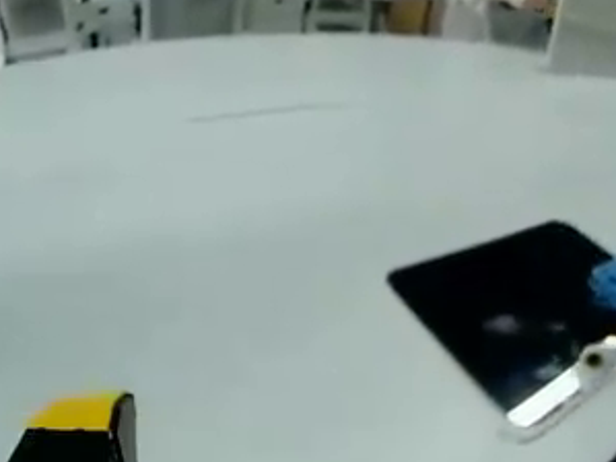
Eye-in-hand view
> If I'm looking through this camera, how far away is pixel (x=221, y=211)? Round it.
It's 0.40 m away.
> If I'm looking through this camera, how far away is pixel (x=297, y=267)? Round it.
It's 0.34 m away.
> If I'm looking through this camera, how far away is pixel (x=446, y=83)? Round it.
It's 0.85 m away.
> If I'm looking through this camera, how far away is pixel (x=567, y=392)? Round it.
It's 0.23 m away.
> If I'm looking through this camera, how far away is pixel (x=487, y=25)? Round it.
It's 1.50 m away.
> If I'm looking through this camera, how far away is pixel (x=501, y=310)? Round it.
It's 0.30 m away.
